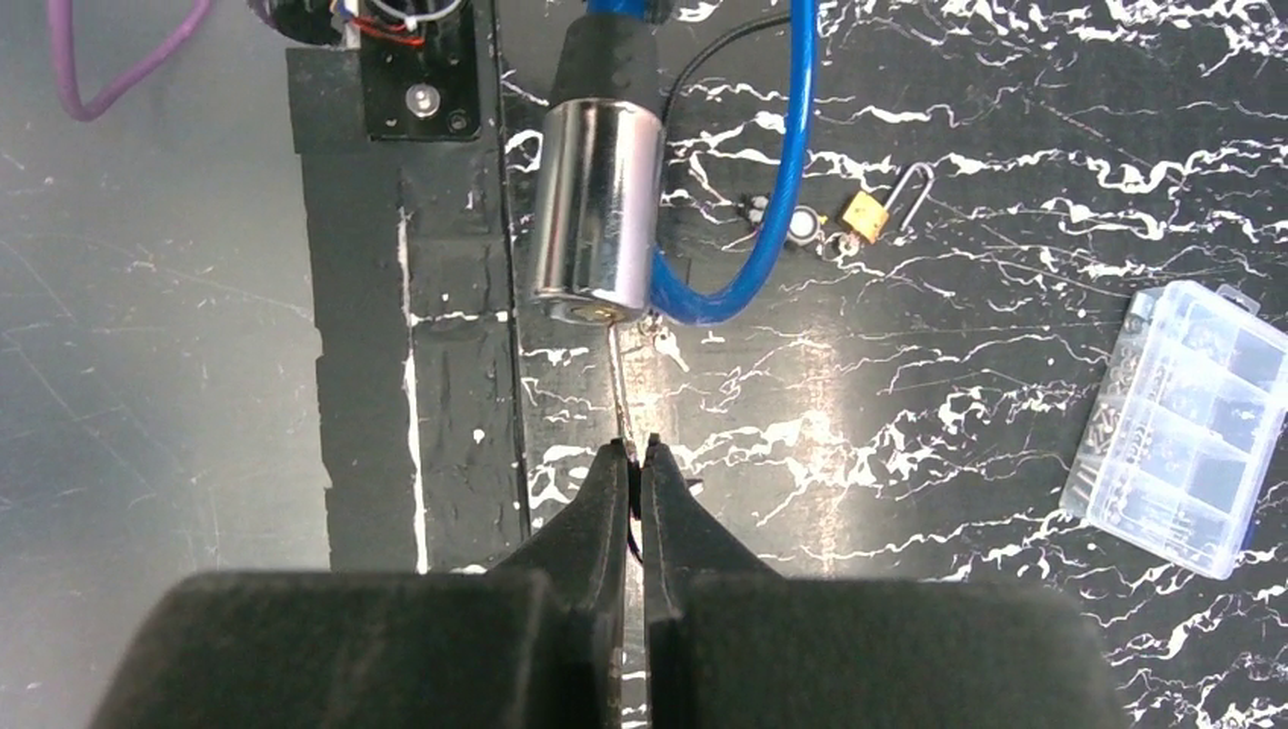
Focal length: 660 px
If you stuck a marker halfway between the small brass padlock seen at (864, 216) and the chrome cylinder seen at (602, 132), which side of the marker would the small brass padlock seen at (864, 216) be on, right or left?
right
Suppose the small brass padlock seen at (864, 216) is moved to where the chrome cylinder seen at (602, 132) now sits. Which way does it go in the image, left or right?
left
Towing the chrome cylinder seen at (602, 132) and the small brass padlock seen at (864, 216) away from the lens together, is the small brass padlock seen at (864, 216) the trailing one?
no
